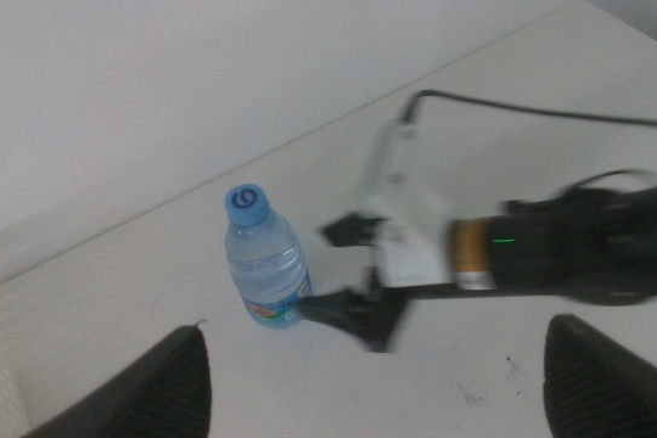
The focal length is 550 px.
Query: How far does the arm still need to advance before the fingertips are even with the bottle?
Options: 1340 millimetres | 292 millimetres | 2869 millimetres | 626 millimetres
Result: 292 millimetres
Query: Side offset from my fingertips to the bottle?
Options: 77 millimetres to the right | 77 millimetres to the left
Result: 77 millimetres to the left
